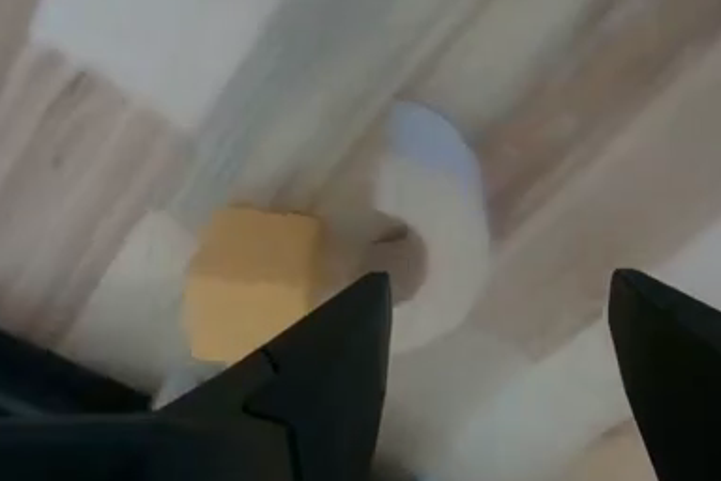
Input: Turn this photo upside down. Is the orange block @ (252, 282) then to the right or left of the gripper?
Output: Right.
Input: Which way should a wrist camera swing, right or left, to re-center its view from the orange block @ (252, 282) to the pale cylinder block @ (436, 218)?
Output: Right.
